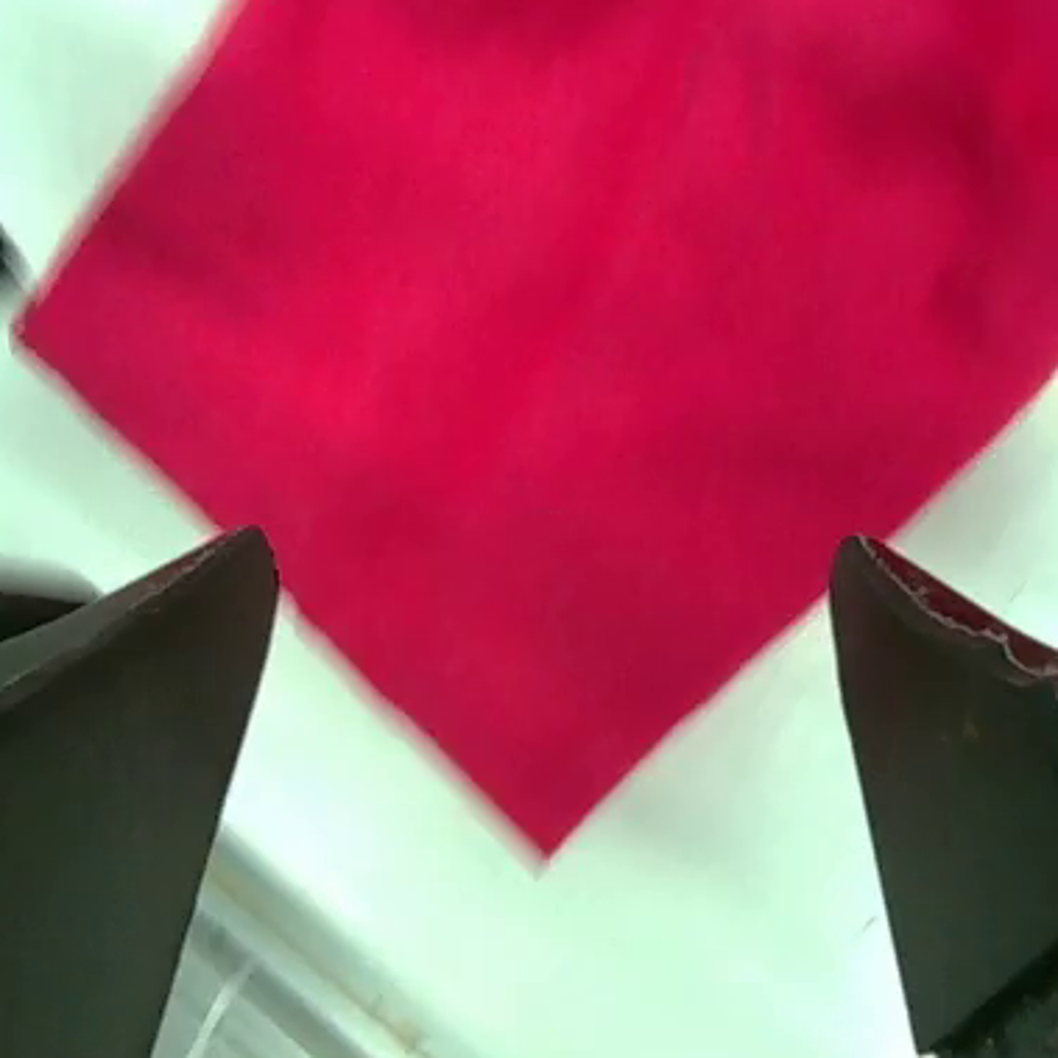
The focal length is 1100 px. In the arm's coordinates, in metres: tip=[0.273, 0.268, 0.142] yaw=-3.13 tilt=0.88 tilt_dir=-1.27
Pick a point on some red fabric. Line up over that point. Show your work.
Red fabric: pixel (679, 132)
Where the gripper would land: (724, 487)
Error right in the image ≈ -0.011 m
Error up in the image ≈ 0.081 m
Image right, in the arm's axes = (cos(yaw), sin(yaw)) = (cos(-3.13), sin(-3.13)) = (-1.000, -0.012)
Image up, in the arm's axes = (-sin(yaw), cos(yaw)) = (0.012, -1.000)
Move = error right × image right + error up × image up = -0.011 × (-1.000, -0.012) + 0.081 × (0.012, -1.000) = (0.012, -0.081) m
Goal = tip + move = (0.273, 0.268) + (0.012, -0.081) = (0.285, 0.187) m
Length of the move = √(0.012² + (-0.081)²) = 0.082 m
Lined up before moving (within 0.02 m)? 0.082 ≥ 0.02, so no
